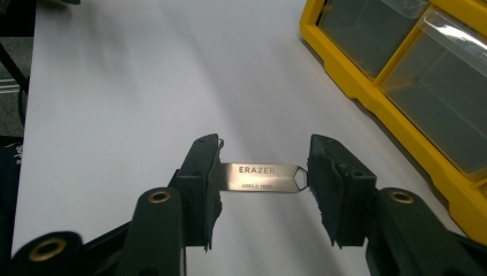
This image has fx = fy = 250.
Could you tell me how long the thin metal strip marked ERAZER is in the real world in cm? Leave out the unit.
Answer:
3.0
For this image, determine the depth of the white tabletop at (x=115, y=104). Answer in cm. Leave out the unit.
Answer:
21.5
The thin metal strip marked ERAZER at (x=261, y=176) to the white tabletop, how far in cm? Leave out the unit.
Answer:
17.8
